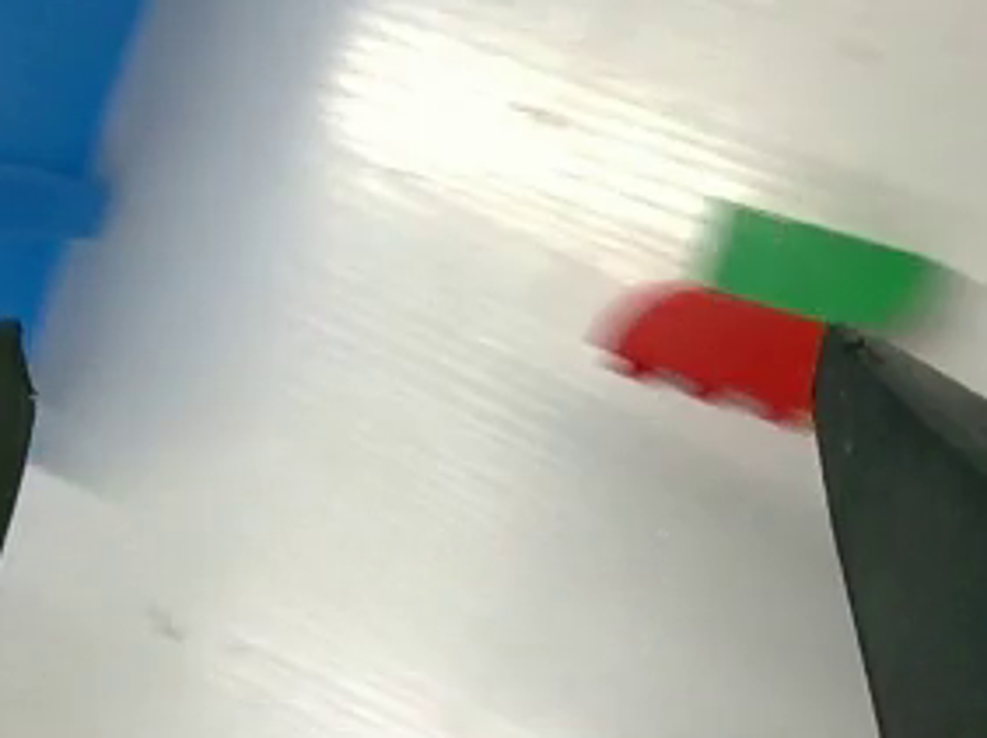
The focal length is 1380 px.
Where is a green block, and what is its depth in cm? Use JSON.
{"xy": [799, 267], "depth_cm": 28.5}
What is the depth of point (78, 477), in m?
0.361
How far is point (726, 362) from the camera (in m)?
0.287
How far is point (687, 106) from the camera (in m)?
0.325
